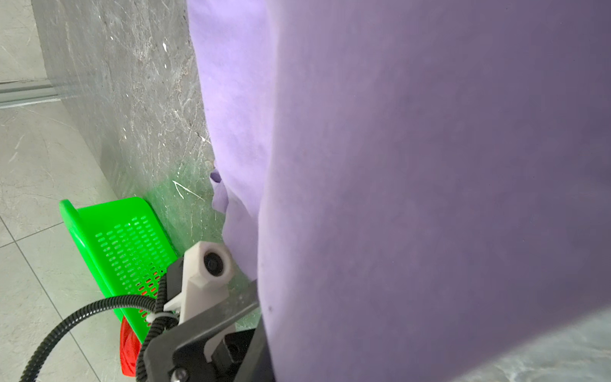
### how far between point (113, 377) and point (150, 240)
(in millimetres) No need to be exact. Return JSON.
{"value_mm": 373}

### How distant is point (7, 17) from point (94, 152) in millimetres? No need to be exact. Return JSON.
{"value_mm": 238}

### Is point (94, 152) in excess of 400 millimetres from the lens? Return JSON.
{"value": true}

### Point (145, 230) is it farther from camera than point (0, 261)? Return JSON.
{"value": false}

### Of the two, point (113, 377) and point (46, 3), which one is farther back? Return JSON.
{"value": "point (113, 377)"}

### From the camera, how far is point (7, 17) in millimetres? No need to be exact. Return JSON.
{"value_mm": 434}

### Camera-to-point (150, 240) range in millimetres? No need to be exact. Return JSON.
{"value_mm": 402}

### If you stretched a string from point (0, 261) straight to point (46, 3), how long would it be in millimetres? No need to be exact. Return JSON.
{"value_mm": 458}

